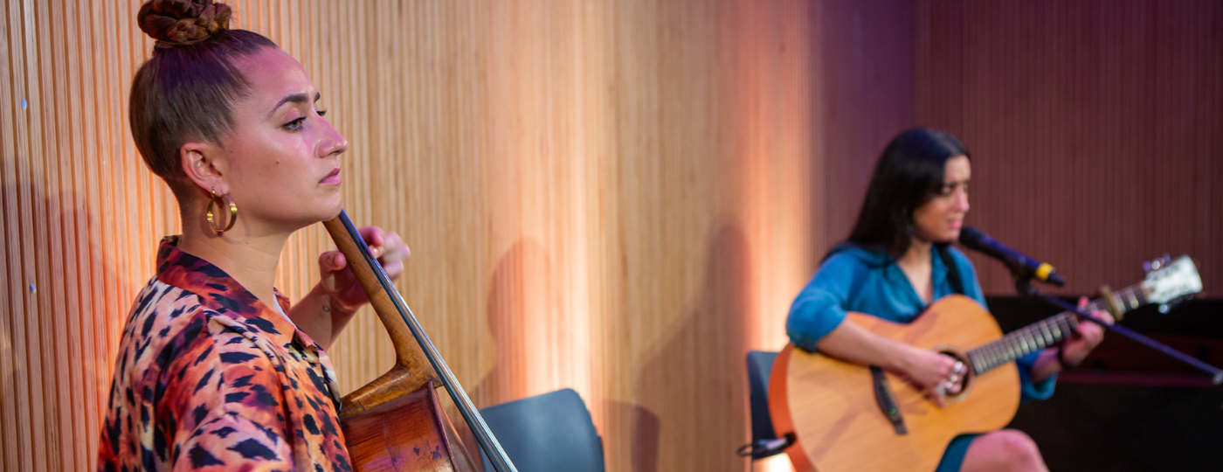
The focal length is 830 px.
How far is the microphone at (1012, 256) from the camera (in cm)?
273.6
